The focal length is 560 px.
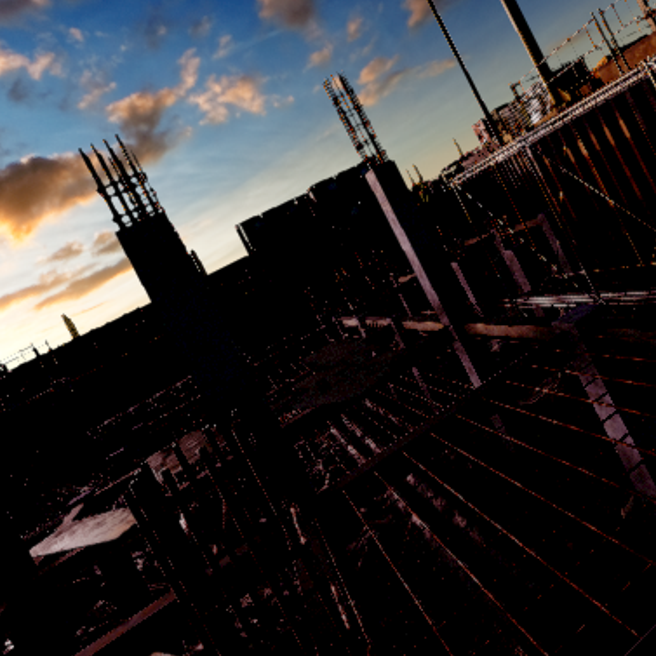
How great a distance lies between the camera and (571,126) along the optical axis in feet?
38.8

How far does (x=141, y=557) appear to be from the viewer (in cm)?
2408

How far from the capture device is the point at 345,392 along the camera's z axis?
1241 cm

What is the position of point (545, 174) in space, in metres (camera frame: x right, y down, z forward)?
(5.85, -4.09, 13.80)

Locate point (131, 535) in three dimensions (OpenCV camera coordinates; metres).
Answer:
(-3.65, 3.85, 12.33)

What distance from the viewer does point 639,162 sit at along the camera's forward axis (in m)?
10.7

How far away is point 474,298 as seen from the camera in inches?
935

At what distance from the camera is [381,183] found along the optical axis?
498 inches

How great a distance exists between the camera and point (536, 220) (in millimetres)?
25366

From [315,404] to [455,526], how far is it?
413cm

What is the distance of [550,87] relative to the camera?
12788mm

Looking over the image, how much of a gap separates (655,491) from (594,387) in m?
1.81

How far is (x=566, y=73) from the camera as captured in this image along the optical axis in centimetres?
2408

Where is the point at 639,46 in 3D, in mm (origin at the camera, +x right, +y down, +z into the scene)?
(6775, -6097, 10472)
